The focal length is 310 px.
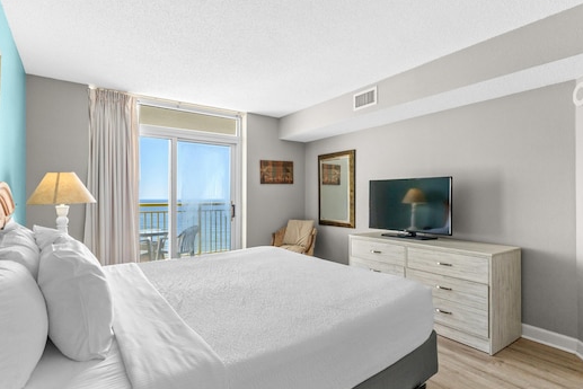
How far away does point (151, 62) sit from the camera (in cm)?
314

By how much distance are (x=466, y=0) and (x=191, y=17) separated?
6.31 feet

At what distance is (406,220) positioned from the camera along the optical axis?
11.4ft

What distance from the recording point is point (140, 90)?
3.95m

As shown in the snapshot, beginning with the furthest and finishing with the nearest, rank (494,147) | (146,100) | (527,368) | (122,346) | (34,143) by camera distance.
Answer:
1. (146,100)
2. (34,143)
3. (494,147)
4. (527,368)
5. (122,346)

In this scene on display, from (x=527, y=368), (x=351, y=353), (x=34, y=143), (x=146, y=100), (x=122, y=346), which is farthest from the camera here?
(x=146, y=100)

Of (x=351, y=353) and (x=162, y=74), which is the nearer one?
(x=351, y=353)

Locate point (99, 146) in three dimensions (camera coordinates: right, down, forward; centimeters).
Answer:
(-229, -57, 386)

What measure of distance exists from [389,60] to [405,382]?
269 cm

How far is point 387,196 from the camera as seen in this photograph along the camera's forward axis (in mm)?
3731

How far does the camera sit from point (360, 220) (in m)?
4.48

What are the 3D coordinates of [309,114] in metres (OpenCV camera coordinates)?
(0.27, -1.16, 4.56)

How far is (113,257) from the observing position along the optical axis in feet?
12.6

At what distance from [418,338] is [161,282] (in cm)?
165

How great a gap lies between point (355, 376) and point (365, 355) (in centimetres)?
10

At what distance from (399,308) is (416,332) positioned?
0.70 feet

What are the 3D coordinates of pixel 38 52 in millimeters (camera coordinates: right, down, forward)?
(-2300, -1291, 2999)

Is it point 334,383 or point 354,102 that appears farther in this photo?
point 354,102

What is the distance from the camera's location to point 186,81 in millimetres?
3627

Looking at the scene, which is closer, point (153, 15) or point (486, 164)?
point (153, 15)

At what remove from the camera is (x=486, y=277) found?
249cm

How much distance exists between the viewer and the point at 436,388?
6.58ft

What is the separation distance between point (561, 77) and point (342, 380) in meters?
2.88
